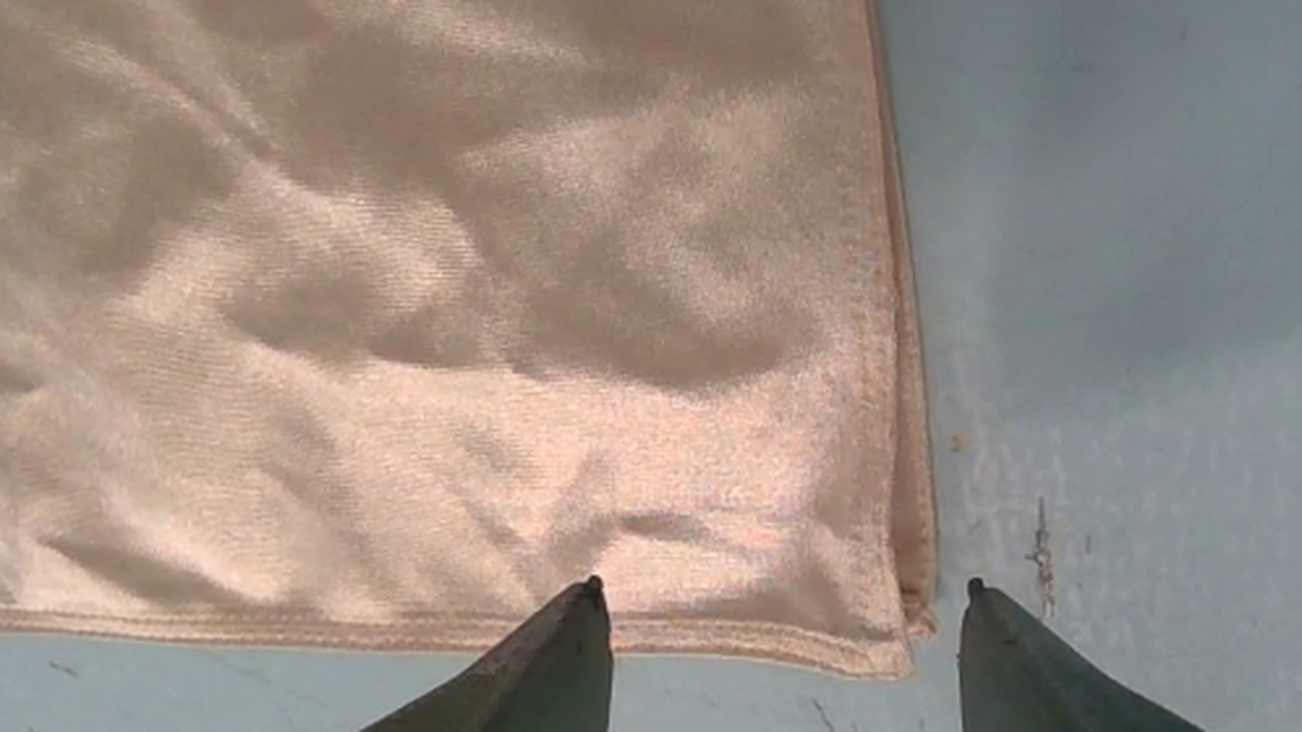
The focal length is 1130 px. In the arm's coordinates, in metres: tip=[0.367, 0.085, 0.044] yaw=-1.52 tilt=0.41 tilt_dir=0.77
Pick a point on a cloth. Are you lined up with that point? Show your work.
Cloth: pixel (296, 294)
Spot straight below the gripper: (839, 474)
Offset right in the image ≈ -0.090 m
Offset up in the image ≈ 0.021 m
Image right, in the arm's axes = (cos(yaw), sin(yaw)) = (cos(-1.52), sin(-1.52)) = (0.051, -0.999)
Image up, in the arm's axes = (-sin(yaw), cos(yaw)) = (0.999, 0.051)
Move = offset right × image right + offset up × image up = -0.090 × (0.051, -0.999) + 0.021 × (0.999, 0.051) = (0.016, 0.091) m
Goal = tip + move = (0.367, 0.085) + (0.016, 0.091) = (0.383, 0.176) m
Length of the move = √(0.016² + 0.091²) = 0.092 m
Lined up (within 0.02 m)? 0.092 ≥ 0.02, so no
